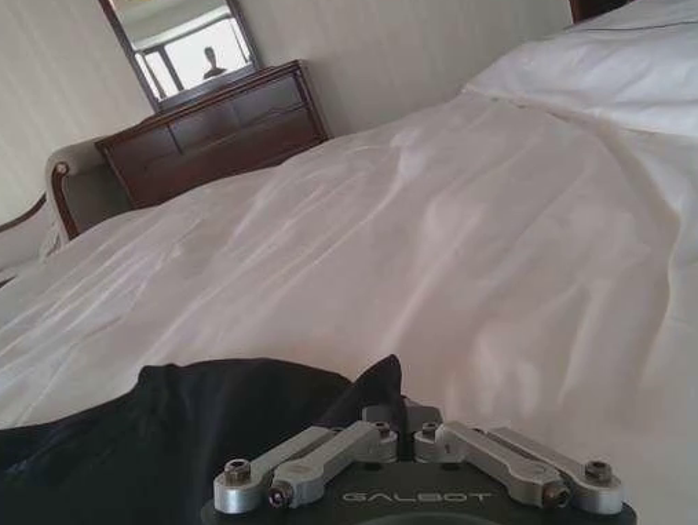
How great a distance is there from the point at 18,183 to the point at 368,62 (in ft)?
7.527

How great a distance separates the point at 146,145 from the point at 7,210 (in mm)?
1295

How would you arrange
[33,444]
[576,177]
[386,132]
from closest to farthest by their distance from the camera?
[33,444], [576,177], [386,132]

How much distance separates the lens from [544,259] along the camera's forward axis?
0.386 m

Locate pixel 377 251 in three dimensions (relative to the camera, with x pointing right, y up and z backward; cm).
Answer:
(2.9, 1.0, -52.9)

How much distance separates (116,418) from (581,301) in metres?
0.336

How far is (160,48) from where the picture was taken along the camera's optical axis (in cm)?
317.3

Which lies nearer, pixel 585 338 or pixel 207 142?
pixel 585 338

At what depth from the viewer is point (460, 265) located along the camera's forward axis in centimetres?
43.3

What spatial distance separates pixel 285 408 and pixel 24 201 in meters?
3.792

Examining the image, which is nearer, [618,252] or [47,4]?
[618,252]

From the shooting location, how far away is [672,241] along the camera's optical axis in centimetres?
33.7

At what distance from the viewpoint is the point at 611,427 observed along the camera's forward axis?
20.6 cm

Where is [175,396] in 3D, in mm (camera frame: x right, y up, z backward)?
(-126, -98, -394)

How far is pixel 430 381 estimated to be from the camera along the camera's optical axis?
316 millimetres

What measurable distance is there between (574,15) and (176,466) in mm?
3356

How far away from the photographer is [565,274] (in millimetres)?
355

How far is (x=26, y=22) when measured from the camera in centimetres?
315.0

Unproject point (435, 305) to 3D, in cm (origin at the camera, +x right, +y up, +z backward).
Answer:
(6.4, -3.2, -39.4)

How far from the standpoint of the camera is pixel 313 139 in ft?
9.516

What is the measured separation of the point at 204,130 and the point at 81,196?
72.3 cm

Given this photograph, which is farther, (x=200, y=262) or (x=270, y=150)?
(x=270, y=150)

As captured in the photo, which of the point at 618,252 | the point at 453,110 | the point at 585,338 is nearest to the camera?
the point at 585,338
